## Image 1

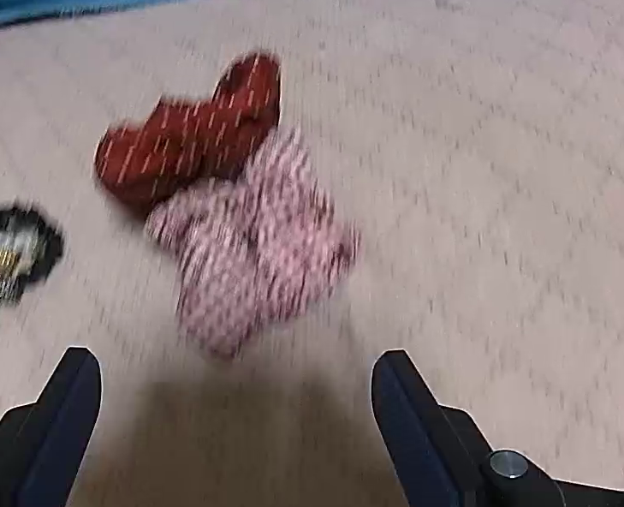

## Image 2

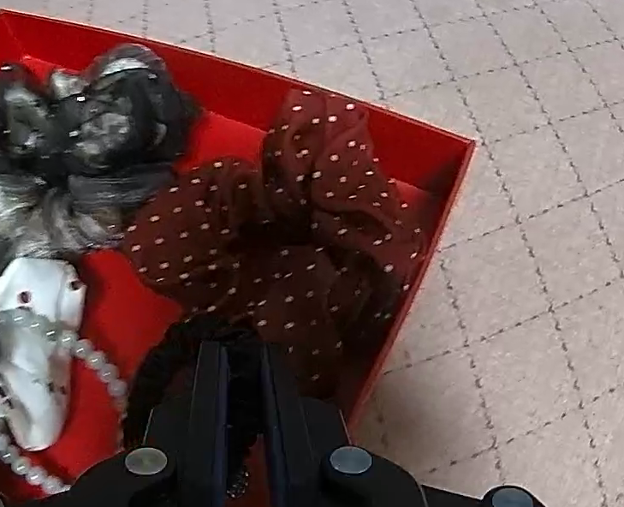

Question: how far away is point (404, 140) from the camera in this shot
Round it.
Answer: 17 centimeters

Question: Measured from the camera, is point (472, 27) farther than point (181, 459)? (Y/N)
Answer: Y

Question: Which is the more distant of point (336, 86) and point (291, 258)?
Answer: Point (336, 86)

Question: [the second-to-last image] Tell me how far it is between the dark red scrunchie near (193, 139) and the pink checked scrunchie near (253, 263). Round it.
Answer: 5 centimeters

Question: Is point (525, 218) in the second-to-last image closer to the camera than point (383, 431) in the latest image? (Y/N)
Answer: N

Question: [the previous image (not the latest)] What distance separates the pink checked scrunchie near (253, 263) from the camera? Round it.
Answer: 19 centimeters

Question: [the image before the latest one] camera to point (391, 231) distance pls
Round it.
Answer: 22 centimeters

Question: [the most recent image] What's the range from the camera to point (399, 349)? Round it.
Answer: 17 centimeters

